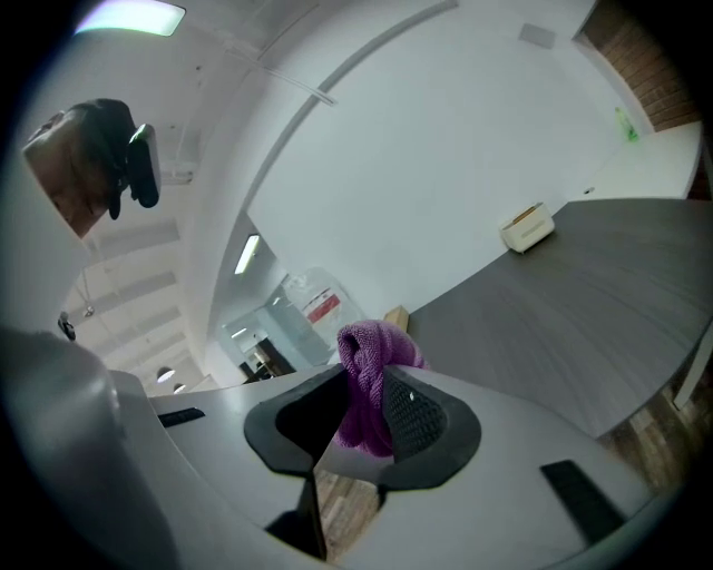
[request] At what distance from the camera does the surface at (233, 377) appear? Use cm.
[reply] Maybe 285.0cm.
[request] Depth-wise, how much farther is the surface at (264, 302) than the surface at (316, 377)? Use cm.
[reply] 366.0cm.
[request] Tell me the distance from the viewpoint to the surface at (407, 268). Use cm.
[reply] 84.9cm or so.
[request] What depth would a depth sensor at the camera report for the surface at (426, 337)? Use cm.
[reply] 60.8cm or so.
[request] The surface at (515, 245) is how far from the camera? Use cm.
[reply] It's about 53.1cm away.
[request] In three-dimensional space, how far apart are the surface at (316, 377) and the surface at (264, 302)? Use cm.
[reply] That's roughly 438.4cm.
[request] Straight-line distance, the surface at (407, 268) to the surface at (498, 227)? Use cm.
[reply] It's about 49.2cm.
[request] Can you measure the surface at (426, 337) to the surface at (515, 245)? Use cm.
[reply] approx 52.7cm
